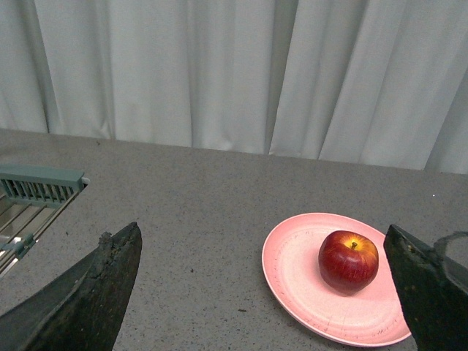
> In the camera view, which side of the apple, left or right, faces away from the gripper?
Right
> If you kept only the pixel columns with index above width / 2, would the apple still be visible?
Yes
